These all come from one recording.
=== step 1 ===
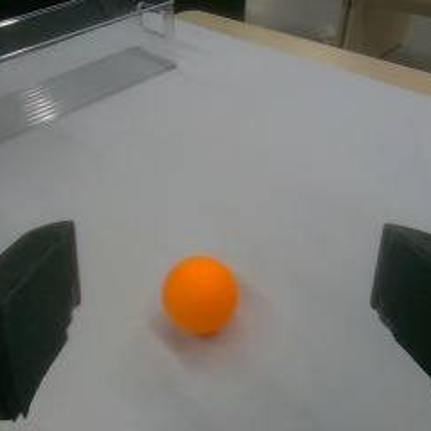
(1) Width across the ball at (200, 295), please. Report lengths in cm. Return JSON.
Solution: {"result_cm": 3.9}
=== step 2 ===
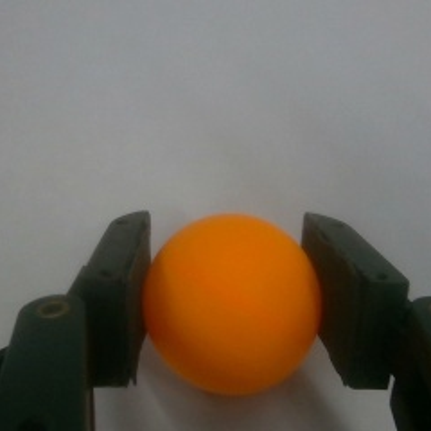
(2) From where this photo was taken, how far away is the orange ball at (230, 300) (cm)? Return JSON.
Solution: {"result_cm": 6.9}
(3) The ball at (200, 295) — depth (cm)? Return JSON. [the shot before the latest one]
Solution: {"result_cm": 19.3}
